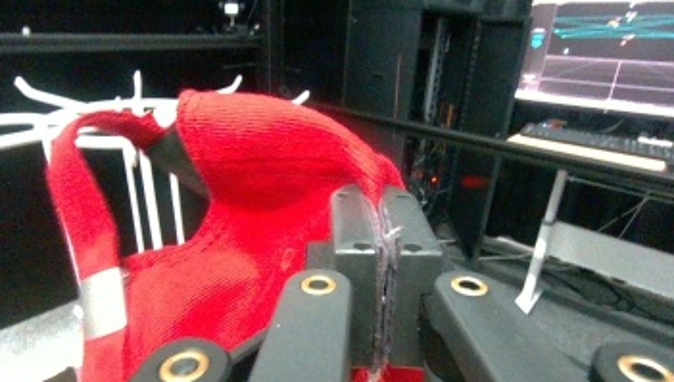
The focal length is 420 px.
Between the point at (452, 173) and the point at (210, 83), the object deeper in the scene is the point at (452, 173).
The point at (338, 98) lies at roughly 1.6 m from the camera.
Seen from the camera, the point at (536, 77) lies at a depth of 1.5 m.
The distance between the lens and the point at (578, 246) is 1.6 m.
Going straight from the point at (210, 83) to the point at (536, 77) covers 1.1 m.
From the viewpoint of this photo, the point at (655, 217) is 1.7 m away.
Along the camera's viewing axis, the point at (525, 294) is 1.7 m out.
